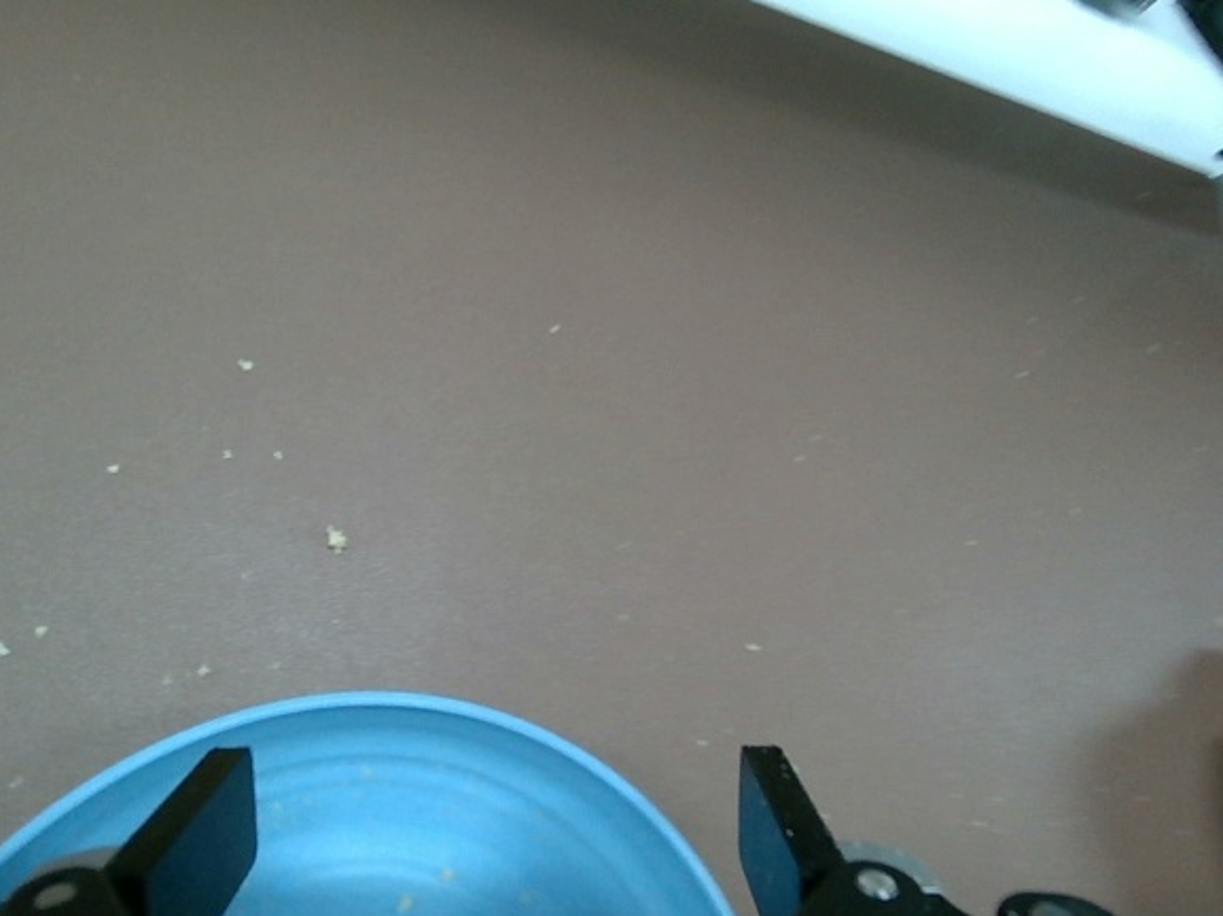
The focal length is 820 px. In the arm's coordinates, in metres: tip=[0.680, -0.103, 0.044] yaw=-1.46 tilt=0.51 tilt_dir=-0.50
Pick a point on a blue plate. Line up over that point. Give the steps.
Blue plate: at (397, 836)
Going straight down, the gripper lands at: (475, 759)
Gap right in the picture ≈ -0.015 m
Gap up in the picture ≈ -0.016 m
Picture right, in the arm's axes = (cos(yaw), sin(yaw)) = (cos(-1.46), sin(-1.46)) = (0.111, -0.994)
Picture up, in the arm's axes = (-sin(yaw), cos(yaw)) = (0.994, 0.111)
Move = gap right * picture right + gap up * picture up = -0.015 * (0.111, -0.994) + (-0.016) * (0.994, 0.111) = (-0.018, 0.013) m
New position = tip + move = (0.680, -0.103) + (-0.018, 0.013) = (0.662, -0.090) m
Length of the move = sqrt((-0.018)^2 + 0.013^2) = 0.022 m
Lined up already (within 0.02 m)? 0.022 >= 0.02, so no
